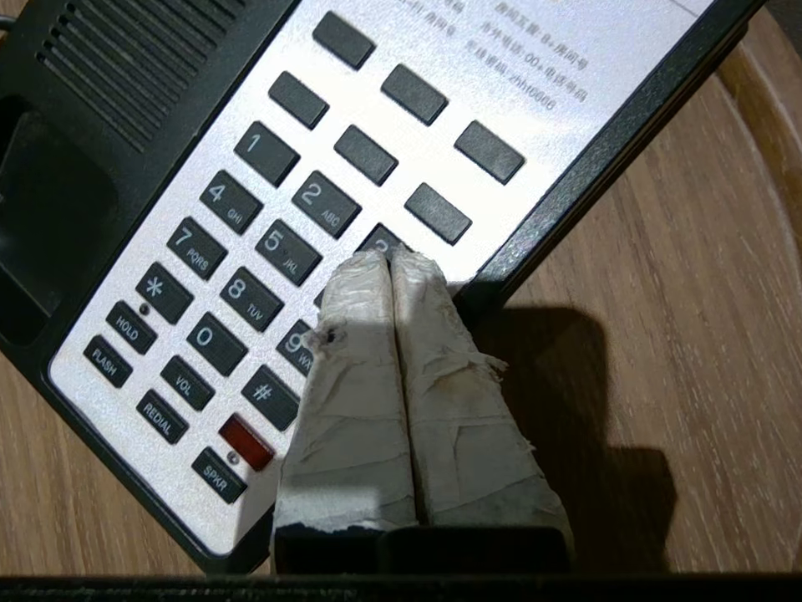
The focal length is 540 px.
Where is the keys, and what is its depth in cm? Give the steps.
Pixel: (274, 250)
Endpoints: (266, 234), (311, 272)
Size in the image = sqrt((311 - 266)**2 + (272 - 234)**2) = 59 px
True size ~ 1.5 cm
Distance from the camera = focal length * true size / size in the image = 540 * 1.5 / 59 = 13.7 cm
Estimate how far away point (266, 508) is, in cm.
14.1
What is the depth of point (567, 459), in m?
0.154
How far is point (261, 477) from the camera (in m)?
0.141
